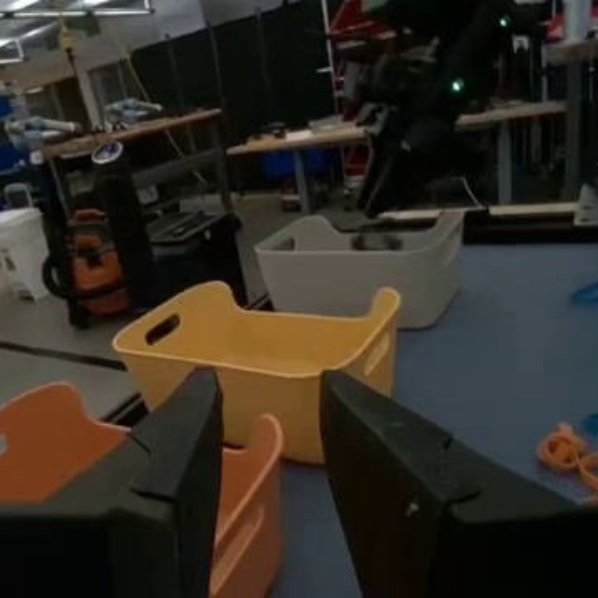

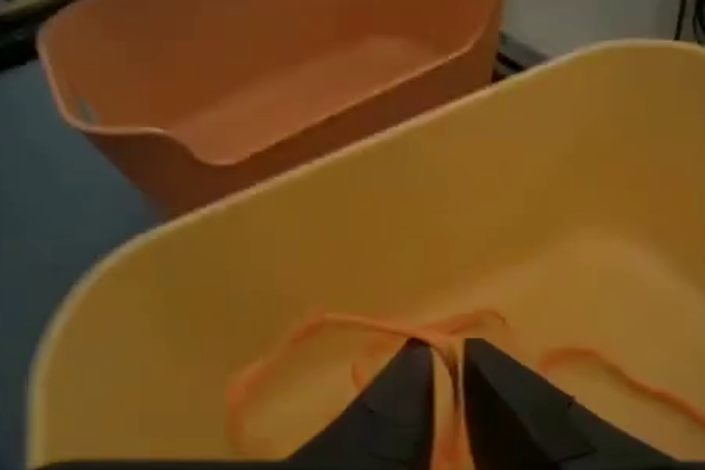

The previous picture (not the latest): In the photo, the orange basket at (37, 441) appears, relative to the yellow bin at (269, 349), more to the left.
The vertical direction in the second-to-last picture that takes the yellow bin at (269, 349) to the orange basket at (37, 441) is down.
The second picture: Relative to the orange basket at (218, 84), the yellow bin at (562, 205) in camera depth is closer.
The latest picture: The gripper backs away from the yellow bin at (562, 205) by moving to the left.
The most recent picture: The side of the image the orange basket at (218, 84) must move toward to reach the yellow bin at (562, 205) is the right.
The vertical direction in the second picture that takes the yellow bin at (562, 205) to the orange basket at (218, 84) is up.
